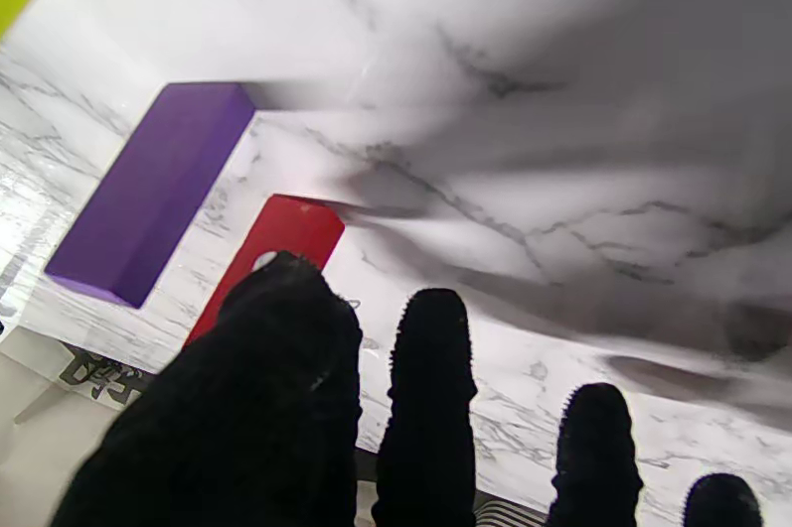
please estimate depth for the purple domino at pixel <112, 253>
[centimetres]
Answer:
9 cm
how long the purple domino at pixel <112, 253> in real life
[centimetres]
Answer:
4 cm
